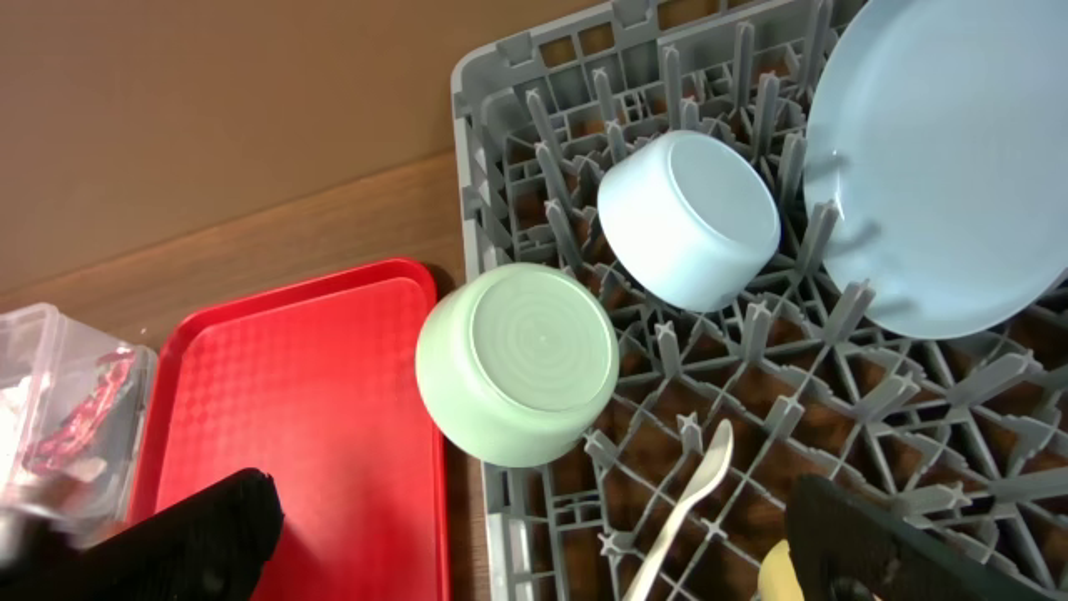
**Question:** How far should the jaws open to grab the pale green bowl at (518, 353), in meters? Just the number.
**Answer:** 0.111

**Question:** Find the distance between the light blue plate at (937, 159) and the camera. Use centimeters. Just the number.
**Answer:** 29.1

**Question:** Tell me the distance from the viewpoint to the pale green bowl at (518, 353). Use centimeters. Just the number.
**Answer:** 28.1

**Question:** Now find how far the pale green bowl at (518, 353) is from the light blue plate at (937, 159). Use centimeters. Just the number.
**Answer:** 25.0

